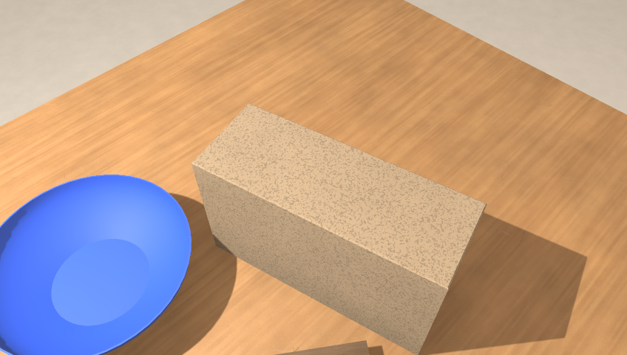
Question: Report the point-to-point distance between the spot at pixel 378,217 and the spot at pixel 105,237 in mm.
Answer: Around 230 mm.

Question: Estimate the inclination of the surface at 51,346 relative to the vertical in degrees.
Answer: Around 52°.

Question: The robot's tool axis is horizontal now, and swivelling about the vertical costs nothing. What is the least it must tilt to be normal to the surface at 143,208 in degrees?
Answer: Around 49°.

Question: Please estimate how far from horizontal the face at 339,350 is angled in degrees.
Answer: Around 0°.

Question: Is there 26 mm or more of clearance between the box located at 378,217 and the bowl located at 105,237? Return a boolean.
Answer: False

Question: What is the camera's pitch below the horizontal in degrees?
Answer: Around 52°.

